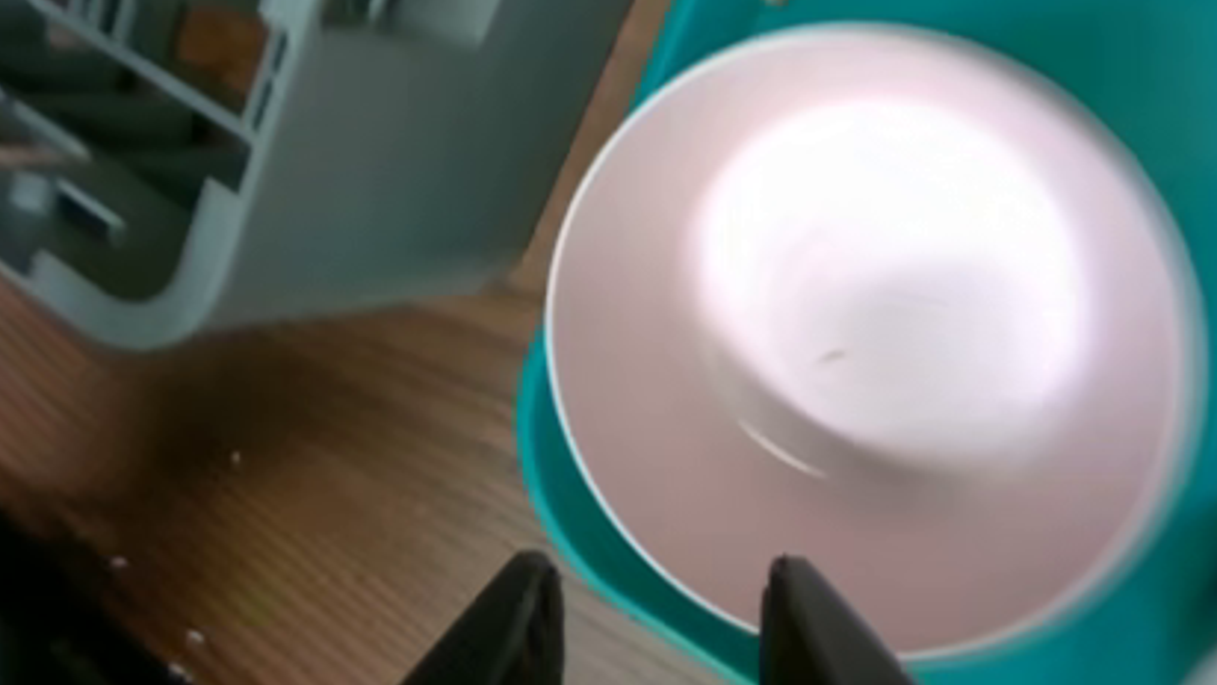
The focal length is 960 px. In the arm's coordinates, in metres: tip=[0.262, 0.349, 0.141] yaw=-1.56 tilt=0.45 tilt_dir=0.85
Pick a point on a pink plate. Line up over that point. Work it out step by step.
Pink plate: at (878, 314)
Spot straight below the gripper: (857, 332)
Gap right in the image ≈ 0.005 m
Gap up in the image ≈ 0.005 m
Image right, in the arm's axes = (cos(yaw), sin(yaw)) = (cos(-1.56), sin(-1.56)) = (0.011, -1.000)
Image up, in the arm's axes = (-sin(yaw), cos(yaw)) = (1.000, 0.011)
Move = gap right * image right + gap up * image up = 0.005 * (0.011, -1.000) + 0.005 * (1.000, 0.011) = (0.005, -0.005) m
New position = tip + move = (0.262, 0.349) + (0.005, -0.005) = (0.267, 0.344) m
Length of the move = sqrt(0.005^2 + (-0.005)^2) = 0.007 m
Lined up already (within 0.02 m)? 0.007 < 0.02, so yes
